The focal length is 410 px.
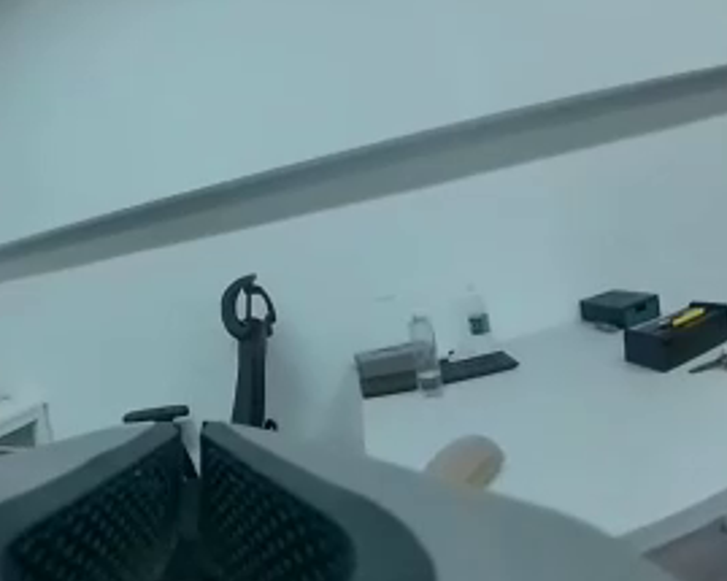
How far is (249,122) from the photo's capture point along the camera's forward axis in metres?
1.227

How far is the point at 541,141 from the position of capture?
1439 millimetres

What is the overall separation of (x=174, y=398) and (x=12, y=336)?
2.808 ft

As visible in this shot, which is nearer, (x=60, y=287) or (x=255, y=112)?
(x=255, y=112)

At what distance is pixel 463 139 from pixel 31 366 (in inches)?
78.41

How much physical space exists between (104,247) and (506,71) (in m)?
1.596

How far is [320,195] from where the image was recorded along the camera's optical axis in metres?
1.406

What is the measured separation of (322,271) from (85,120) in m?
1.072

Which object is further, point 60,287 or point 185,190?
point 60,287

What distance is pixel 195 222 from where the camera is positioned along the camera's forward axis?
1.387 metres

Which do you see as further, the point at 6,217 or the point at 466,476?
the point at 6,217

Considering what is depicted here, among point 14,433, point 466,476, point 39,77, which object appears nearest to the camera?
point 466,476

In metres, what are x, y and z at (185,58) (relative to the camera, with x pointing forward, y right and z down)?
(1.192, -0.580, -0.826)

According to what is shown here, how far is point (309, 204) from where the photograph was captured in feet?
4.608

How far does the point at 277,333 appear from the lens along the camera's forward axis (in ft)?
4.700

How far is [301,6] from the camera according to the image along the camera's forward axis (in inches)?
47.46

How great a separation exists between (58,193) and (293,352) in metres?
1.084

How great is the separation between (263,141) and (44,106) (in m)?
0.960

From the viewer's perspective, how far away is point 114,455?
85 mm

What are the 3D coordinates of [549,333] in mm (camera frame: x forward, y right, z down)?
(1435, 623, 149)

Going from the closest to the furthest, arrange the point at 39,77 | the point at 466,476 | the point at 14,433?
the point at 466,476, the point at 39,77, the point at 14,433

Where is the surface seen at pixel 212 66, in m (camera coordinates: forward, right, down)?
(1.203, -0.477, -0.777)

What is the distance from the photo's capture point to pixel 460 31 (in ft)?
4.088
